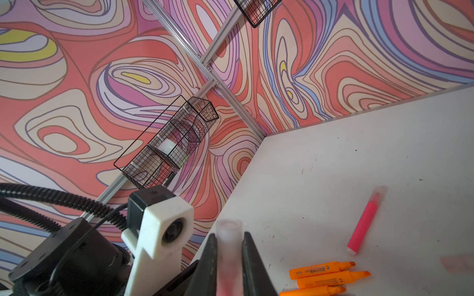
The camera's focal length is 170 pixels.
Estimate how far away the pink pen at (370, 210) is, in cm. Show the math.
Physical size ~ 14.3 cm
Edge pixels: (350, 253), (382, 186)
Apparent size = sqrt((382 - 350)**2 + (253 - 186)**2) = 74 px
Depth = focal length * physical size / apparent size = 170 * 14.3 / 74 = 32.9 cm
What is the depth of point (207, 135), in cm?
77.3
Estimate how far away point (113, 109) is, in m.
0.60
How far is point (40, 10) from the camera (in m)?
0.53
